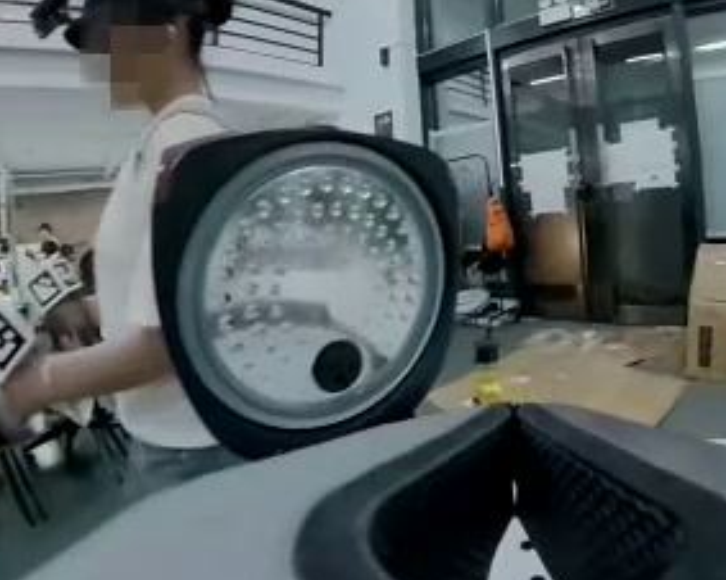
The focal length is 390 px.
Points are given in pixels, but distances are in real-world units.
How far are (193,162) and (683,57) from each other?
3.152 m

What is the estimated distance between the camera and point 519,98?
289.6cm

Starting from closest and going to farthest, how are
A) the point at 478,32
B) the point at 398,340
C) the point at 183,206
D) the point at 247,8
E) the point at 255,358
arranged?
1. the point at 183,206
2. the point at 255,358
3. the point at 398,340
4. the point at 478,32
5. the point at 247,8

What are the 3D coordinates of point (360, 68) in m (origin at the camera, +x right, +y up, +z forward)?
(-0.152, 2.396, 3.909)

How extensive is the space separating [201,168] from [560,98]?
127.58 inches

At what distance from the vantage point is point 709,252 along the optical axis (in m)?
1.778

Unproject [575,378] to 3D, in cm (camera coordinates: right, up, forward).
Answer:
(123.6, -58.5, 209.7)

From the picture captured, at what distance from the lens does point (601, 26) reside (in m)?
2.150

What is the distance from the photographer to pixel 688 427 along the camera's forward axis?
1345 mm

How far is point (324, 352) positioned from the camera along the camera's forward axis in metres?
0.339

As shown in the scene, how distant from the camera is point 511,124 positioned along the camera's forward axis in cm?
303.0

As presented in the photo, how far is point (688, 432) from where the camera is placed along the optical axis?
4.316 ft

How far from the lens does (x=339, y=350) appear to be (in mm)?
346

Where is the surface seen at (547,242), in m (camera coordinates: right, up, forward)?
(1.562, 0.383, 3.039)

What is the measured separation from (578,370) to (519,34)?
2790 mm

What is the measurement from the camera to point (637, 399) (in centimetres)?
169.5

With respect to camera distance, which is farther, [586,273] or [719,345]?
[586,273]

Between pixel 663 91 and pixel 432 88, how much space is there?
2.364 m

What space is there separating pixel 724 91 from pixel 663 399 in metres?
2.194

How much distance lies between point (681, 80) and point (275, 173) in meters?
3.047

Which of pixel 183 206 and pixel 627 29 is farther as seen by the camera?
pixel 627 29

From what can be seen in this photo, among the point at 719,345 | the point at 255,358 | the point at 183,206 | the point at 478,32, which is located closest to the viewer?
the point at 183,206
